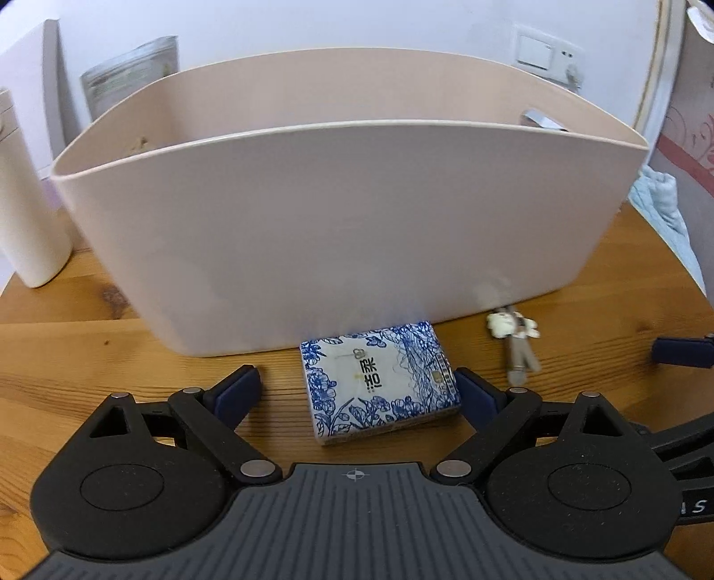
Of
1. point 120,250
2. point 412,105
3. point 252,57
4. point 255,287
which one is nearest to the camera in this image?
point 120,250

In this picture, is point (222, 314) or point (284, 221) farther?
point (222, 314)

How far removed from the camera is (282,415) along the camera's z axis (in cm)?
14.6

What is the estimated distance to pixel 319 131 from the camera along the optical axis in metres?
0.07

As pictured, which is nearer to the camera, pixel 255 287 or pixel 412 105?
pixel 255 287

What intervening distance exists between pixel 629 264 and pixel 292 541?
324 mm

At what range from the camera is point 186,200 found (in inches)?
3.18

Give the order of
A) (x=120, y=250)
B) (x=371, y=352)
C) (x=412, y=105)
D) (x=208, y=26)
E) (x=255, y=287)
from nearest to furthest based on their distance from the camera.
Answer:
(x=120, y=250) → (x=255, y=287) → (x=371, y=352) → (x=412, y=105) → (x=208, y=26)

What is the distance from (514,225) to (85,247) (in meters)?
0.33

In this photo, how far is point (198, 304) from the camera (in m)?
0.12

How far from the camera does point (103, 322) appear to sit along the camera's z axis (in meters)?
0.18

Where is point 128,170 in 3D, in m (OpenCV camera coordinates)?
(-0.059, -0.032, 0.068)

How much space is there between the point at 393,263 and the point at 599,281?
0.20m

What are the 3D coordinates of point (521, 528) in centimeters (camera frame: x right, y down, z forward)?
(2.8, 4.0, 4.0)

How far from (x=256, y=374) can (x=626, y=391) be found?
0.21m

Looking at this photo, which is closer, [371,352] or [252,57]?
[371,352]

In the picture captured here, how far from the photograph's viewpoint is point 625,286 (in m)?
0.21

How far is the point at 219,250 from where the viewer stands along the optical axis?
0.321ft

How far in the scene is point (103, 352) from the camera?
16.2 cm

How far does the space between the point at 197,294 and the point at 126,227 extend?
3.8 cm

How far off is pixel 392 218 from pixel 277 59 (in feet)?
0.67

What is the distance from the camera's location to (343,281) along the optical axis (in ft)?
0.40

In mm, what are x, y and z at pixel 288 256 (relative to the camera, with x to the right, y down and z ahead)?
(-22, -11, 107)
